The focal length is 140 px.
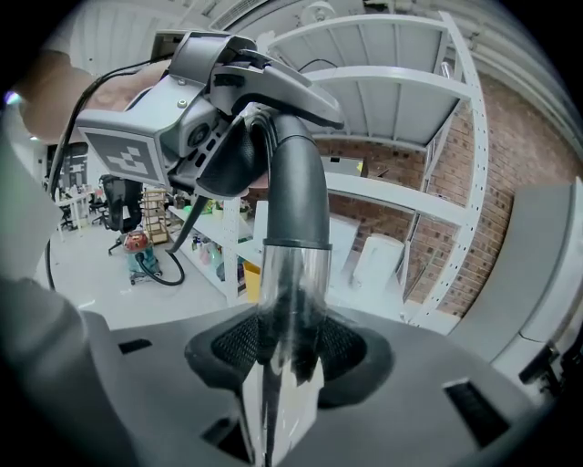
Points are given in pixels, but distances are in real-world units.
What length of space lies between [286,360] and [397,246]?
1.782 ft

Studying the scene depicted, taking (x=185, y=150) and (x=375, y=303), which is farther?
(x=375, y=303)

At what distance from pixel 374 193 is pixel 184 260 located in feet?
6.287

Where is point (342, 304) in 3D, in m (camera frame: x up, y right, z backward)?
(-0.254, 0.202, -0.477)

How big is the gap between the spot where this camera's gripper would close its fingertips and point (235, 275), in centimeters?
87.5

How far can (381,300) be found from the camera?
50.4 centimetres

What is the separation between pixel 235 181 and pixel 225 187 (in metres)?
0.013

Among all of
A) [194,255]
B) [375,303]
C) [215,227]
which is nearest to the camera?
[375,303]

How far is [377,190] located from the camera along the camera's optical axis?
1.181 feet

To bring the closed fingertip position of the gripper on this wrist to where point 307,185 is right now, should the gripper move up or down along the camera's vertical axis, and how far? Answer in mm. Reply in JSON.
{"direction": "up", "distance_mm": 88}

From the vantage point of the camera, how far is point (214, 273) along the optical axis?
3.727ft

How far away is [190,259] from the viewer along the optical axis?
4.131 feet

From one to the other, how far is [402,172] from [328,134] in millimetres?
608

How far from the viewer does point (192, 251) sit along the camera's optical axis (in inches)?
52.88

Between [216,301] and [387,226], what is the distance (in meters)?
1.510

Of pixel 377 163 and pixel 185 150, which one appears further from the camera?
pixel 377 163

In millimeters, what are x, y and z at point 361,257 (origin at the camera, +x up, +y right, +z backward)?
(-75, 262, -471)

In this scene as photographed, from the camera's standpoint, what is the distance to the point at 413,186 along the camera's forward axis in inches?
29.33

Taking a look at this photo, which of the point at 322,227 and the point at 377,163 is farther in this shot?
the point at 377,163

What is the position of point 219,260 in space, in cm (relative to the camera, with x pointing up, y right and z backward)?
(-20.7, -62.8, -115.5)

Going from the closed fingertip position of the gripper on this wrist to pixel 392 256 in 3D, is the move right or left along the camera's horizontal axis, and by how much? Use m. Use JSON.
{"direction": "right", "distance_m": 0.393}

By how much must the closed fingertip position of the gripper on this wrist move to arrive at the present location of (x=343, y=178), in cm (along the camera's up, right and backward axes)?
(24.3, 18.1, -30.0)

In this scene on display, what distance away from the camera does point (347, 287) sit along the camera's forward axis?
563mm

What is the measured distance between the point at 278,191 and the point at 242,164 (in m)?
0.071

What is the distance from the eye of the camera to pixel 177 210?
1.316m

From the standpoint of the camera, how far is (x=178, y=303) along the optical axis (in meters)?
0.911

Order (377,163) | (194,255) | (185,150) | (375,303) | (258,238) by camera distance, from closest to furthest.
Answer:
(185,150) < (375,303) < (258,238) < (377,163) < (194,255)
